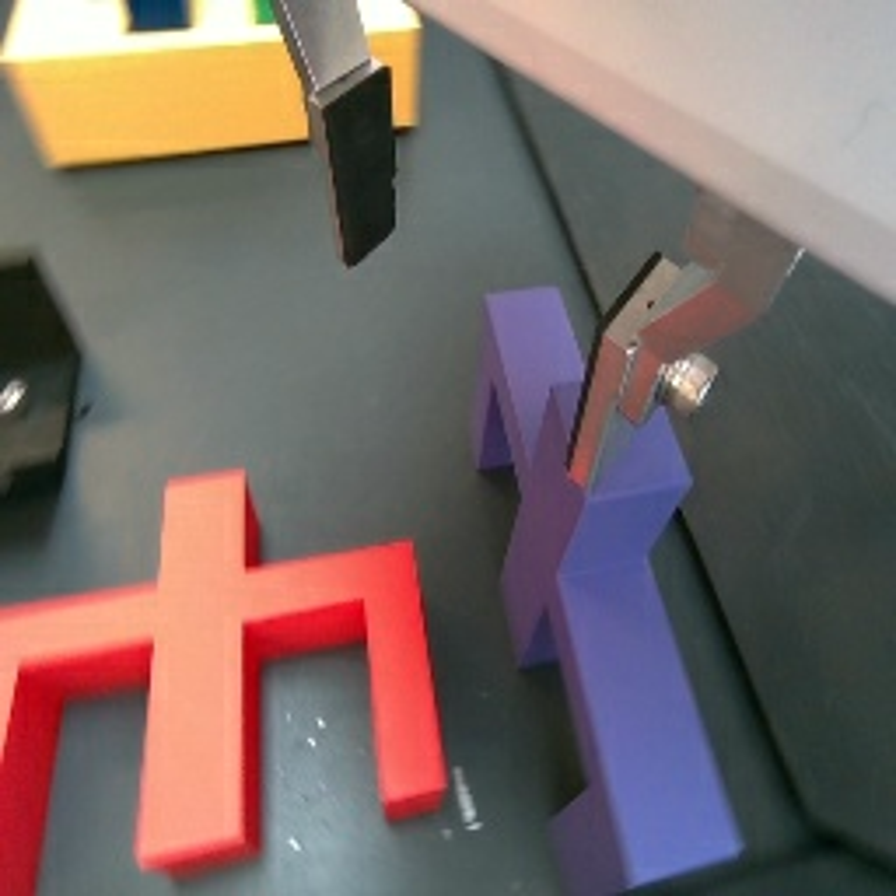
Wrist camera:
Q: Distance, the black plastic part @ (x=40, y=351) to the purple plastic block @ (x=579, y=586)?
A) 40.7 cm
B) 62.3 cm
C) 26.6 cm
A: C
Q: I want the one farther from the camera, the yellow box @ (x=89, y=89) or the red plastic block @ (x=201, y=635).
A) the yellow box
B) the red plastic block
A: A
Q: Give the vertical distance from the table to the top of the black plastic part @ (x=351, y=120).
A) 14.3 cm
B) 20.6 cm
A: A
